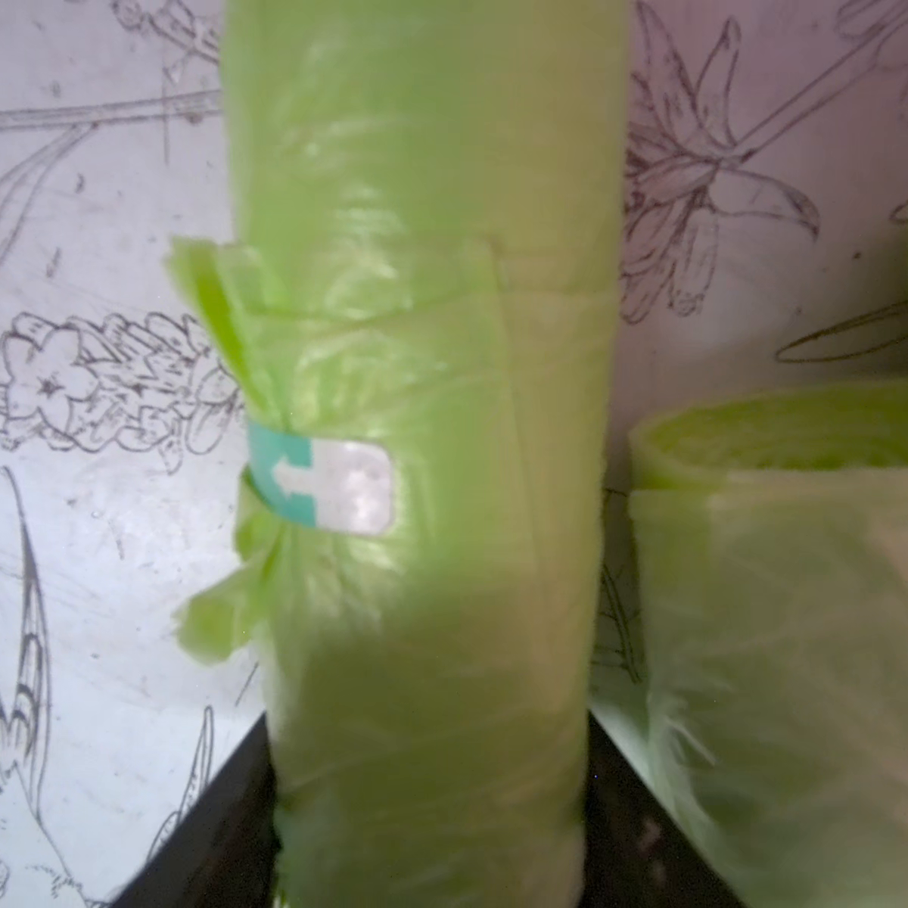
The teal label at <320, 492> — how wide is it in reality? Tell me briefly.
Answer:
From the image, the width of the teal label at <320, 492> is estimated at 10 mm.
